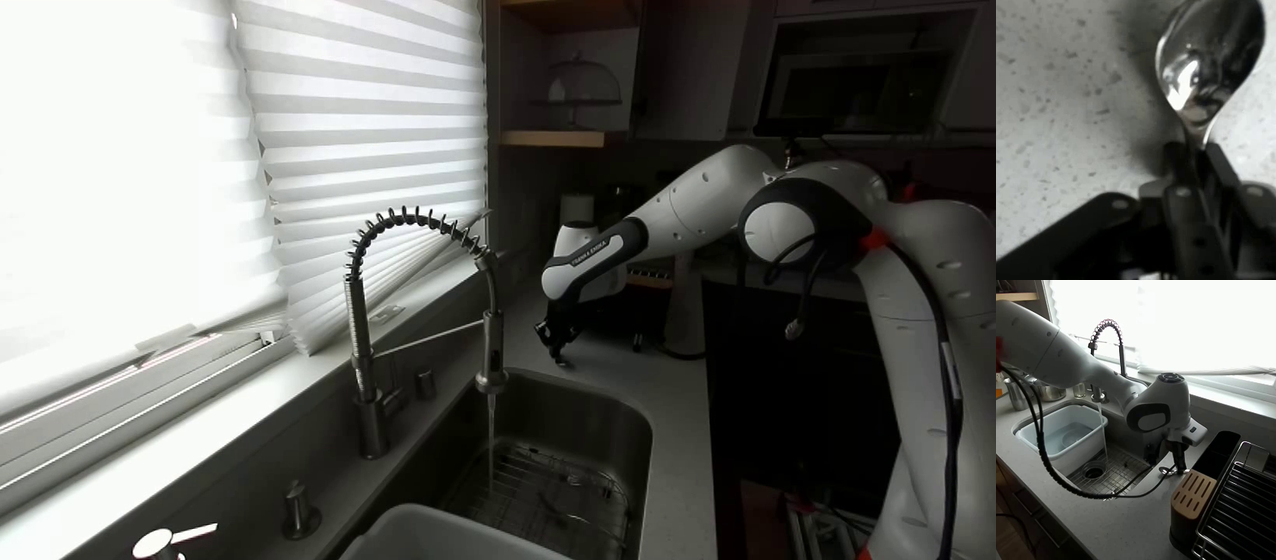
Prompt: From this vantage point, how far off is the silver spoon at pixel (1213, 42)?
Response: 13 centimeters

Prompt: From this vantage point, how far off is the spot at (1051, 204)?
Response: 18 centimeters

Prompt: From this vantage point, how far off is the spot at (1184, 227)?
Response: 10 centimeters

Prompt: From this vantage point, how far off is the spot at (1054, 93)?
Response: 15 centimeters

